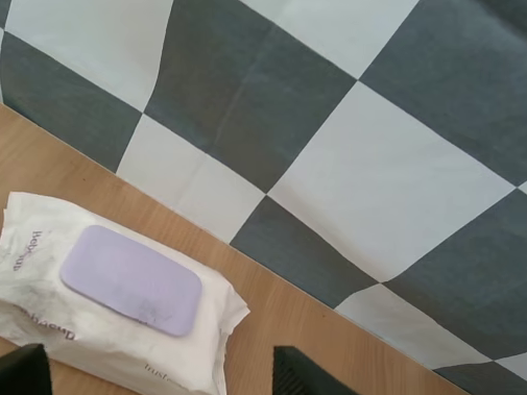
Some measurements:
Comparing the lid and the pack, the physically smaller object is the lid.
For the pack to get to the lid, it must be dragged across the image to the right.
